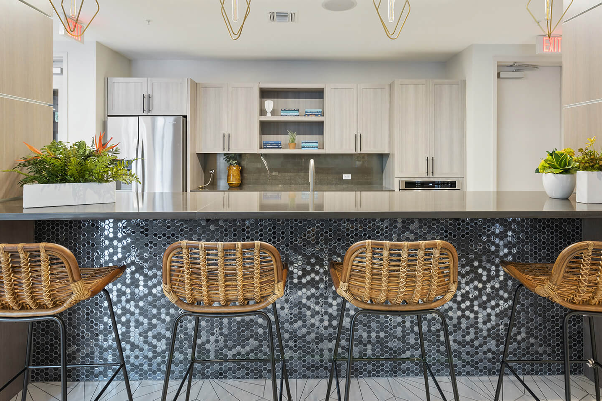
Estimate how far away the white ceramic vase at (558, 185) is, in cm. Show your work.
Opposite edges: (542, 182), (575, 182)
True span: about 16.5 cm
Apparent span = 575 - 542 = 33 px
Focal length: about 410 px
Distance from the camera = focal length * true span / apparent span = 410 * 16.5 / 33 = 205.0 cm
